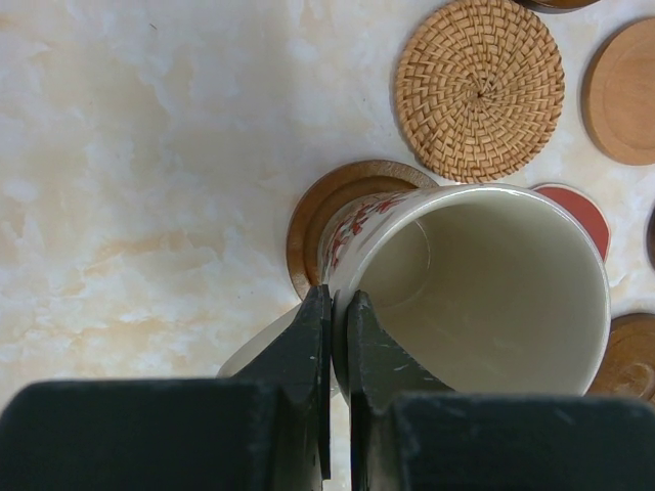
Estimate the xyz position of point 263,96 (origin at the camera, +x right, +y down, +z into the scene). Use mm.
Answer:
(-36, -85, 253)

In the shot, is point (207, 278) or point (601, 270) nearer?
point (601, 270)

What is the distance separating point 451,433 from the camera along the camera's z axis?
3.8cm

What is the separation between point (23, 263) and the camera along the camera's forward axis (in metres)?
0.257

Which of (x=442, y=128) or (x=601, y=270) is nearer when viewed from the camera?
(x=601, y=270)

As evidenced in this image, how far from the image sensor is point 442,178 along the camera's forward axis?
0.902 feet

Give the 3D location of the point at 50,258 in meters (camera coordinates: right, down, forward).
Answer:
(-0.160, 0.007, 0.258)

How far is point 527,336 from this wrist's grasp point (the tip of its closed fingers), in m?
0.075

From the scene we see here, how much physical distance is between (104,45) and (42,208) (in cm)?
9.6

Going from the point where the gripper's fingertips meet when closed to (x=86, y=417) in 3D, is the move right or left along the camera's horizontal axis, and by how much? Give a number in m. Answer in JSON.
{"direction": "left", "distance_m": 0.022}

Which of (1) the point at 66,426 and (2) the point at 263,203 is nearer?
(1) the point at 66,426

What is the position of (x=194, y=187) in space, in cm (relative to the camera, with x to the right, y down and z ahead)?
(-7.7, -3.4, 25.9)

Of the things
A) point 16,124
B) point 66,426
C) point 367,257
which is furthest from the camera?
point 16,124

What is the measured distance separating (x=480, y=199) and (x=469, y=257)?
7.0 centimetres

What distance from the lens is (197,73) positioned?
0.246 meters

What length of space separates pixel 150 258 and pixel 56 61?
0.116 metres

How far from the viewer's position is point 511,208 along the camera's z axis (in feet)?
0.470

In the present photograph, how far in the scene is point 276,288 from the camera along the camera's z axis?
0.914ft

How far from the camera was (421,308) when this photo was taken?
0.237m

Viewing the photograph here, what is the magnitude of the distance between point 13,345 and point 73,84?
15.7 cm

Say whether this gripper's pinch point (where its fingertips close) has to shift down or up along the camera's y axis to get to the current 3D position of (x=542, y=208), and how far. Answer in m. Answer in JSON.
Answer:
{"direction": "up", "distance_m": 0.031}

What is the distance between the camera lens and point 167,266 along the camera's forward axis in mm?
267

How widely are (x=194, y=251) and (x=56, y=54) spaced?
126 millimetres

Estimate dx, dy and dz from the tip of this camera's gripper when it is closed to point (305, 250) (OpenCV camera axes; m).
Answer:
(-0.017, -0.017, 0.117)

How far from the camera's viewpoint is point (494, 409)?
3.2cm

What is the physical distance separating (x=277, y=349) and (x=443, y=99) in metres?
0.215

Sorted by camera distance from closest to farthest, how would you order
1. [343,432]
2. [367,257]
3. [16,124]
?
[367,257]
[16,124]
[343,432]
